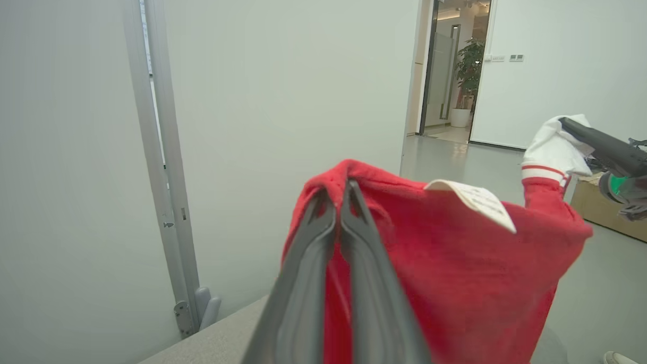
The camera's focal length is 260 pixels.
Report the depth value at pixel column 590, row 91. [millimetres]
Close to 2658 mm.
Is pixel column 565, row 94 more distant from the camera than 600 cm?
No.
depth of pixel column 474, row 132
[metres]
That's 3.755 m.
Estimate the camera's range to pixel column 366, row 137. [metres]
The depth is 1.093 m.
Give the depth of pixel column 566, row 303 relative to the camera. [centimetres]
That's 105.4 cm.
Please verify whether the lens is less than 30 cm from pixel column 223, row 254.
No.
